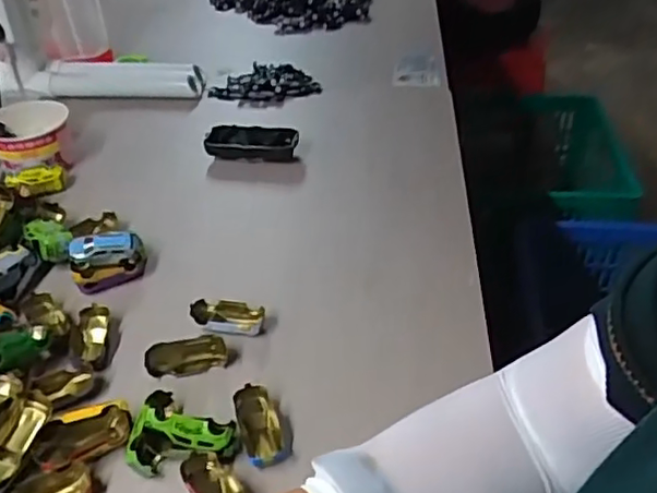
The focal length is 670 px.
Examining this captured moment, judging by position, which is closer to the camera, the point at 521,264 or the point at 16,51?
the point at 16,51

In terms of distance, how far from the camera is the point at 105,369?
55.8cm

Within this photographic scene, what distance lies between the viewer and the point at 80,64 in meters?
0.92

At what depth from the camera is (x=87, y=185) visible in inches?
29.68

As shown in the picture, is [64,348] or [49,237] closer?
[64,348]

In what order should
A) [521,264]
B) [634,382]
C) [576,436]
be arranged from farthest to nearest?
[521,264] → [576,436] → [634,382]

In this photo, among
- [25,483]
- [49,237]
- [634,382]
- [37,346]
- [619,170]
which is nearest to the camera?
[634,382]

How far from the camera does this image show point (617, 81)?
1435mm

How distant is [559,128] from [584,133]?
2.94 inches

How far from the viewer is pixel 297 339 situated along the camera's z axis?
577mm

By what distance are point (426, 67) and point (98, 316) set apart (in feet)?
1.72

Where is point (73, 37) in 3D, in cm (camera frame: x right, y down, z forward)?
(-36.2, -29.7, 95.7)

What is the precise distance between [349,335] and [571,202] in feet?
2.27

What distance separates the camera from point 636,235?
42.39 inches

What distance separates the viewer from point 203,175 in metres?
0.77

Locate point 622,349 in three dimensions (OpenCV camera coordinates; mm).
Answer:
(139, 49, 318)

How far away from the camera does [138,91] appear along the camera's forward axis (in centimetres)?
89.0

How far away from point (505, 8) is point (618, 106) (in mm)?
339

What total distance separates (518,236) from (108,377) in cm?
82.5

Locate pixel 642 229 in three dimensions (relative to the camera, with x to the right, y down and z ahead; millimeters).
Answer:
(493, -27, 1058)

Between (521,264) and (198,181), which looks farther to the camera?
(521,264)

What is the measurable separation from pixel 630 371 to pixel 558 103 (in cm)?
111.5

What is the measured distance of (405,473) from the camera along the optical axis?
0.37 metres
